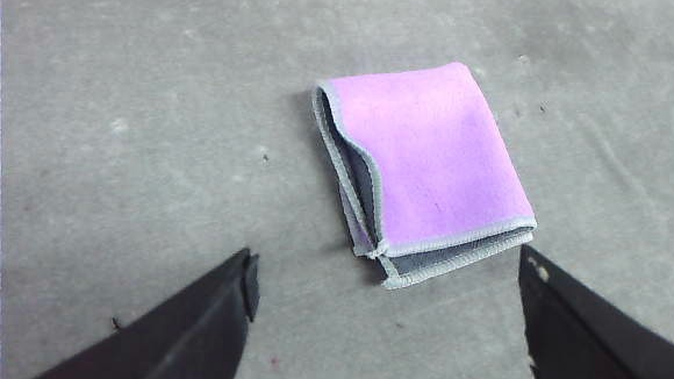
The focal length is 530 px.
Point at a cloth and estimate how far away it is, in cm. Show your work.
Position in the image: (435, 201)
Endpoints: (398, 74), (453, 267)
Size in the image = √((453 - 398)² + (267 - 74)²) = 201 px
Real size ≈ 12.5 cm
Depth = focal length × real size / size in the image = 530 × 12.5 / 201 = 33.0 cm
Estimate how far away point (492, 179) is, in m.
0.344
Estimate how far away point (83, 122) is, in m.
0.289
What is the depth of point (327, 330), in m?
0.276
